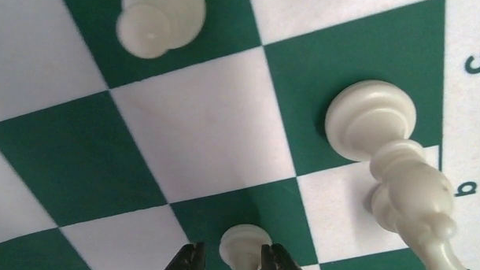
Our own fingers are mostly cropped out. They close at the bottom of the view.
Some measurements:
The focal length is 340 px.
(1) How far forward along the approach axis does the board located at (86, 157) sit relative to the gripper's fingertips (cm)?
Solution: approximately 0.8 cm
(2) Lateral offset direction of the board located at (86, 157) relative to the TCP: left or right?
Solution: left
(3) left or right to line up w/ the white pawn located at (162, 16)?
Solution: left
